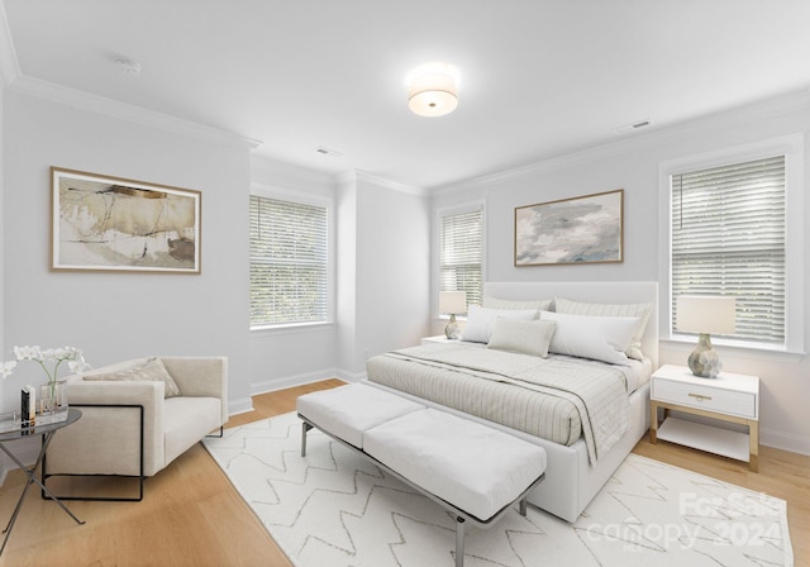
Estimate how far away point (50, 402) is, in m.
2.049
